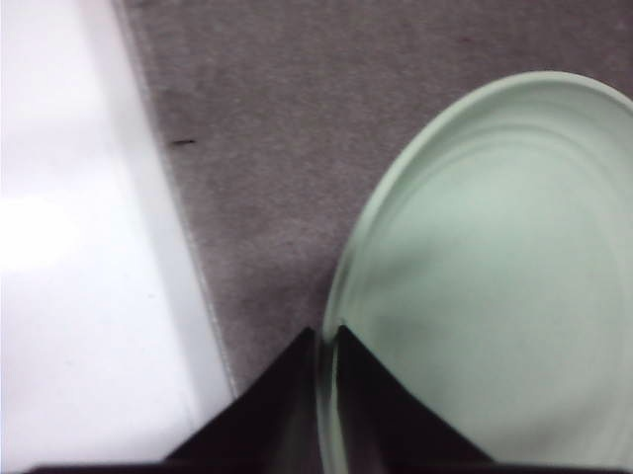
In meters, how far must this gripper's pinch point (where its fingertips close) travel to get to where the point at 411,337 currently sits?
0.05

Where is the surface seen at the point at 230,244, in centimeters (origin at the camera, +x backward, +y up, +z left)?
(-17.5, -0.3, 3.7)

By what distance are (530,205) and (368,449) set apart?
0.13 metres

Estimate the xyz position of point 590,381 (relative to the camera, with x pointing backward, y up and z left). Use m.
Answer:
(-0.186, -0.061, -0.111)

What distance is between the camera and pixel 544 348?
0.586 feet

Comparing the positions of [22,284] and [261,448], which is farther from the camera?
[22,284]

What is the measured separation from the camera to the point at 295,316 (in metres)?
0.18

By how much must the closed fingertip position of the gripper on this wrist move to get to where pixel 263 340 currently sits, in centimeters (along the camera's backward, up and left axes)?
(-5.4, -1.2, 2.5)

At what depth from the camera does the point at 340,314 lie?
143mm

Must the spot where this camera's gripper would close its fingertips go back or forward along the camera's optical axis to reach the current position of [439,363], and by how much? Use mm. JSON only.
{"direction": "forward", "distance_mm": 40}

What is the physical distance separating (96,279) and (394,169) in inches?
4.46

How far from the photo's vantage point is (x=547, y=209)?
175mm

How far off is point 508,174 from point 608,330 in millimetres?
84

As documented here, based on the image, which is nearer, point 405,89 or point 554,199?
point 554,199

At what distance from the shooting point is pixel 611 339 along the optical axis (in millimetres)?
190

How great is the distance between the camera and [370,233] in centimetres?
14.6

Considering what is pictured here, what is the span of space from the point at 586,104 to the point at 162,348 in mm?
181

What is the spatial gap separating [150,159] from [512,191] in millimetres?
138

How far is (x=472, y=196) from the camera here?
6.44 inches

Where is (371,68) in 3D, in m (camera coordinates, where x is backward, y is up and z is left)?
(-0.198, 0.074, -0.021)

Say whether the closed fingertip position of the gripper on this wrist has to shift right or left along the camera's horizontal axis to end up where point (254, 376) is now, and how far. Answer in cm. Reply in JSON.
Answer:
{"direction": "left", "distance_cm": 2.8}

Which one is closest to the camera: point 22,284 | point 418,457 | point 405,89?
point 418,457

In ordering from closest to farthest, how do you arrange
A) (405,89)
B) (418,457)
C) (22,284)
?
(418,457) → (22,284) → (405,89)

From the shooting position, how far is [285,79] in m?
0.19

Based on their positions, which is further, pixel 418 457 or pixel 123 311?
pixel 123 311

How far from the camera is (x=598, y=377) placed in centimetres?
18.7

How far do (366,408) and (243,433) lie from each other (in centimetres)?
2.2
